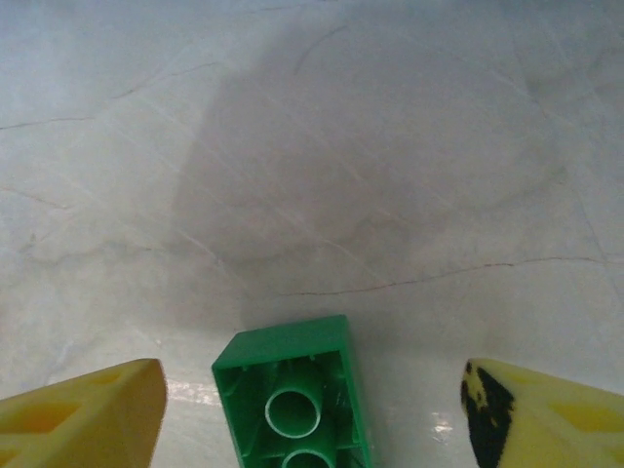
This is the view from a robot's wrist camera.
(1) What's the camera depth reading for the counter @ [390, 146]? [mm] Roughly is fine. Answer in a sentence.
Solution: The counter @ [390, 146] appears at a camera distance of 99 millimeters.
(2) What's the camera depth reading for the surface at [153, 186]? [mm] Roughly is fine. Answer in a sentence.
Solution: The surface at [153, 186] appears at a camera distance of 108 millimeters.
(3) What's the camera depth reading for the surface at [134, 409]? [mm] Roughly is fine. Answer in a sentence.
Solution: The surface at [134, 409] appears at a camera distance of 78 millimeters.
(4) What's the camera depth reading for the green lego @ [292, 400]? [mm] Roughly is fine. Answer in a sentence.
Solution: The green lego @ [292, 400] appears at a camera distance of 97 millimeters.
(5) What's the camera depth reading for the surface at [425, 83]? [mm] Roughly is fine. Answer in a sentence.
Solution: The surface at [425, 83] appears at a camera distance of 95 millimeters.
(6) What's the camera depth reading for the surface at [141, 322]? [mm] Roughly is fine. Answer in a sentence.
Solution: The surface at [141, 322] appears at a camera distance of 115 millimeters.
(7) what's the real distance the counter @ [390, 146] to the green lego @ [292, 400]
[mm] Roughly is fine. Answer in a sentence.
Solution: Between the counter @ [390, 146] and the green lego @ [292, 400], the distance is 70 millimeters.
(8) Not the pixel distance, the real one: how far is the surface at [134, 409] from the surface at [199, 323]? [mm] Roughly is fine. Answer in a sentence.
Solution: Going straight from the surface at [134, 409] to the surface at [199, 323] covers 36 millimeters.
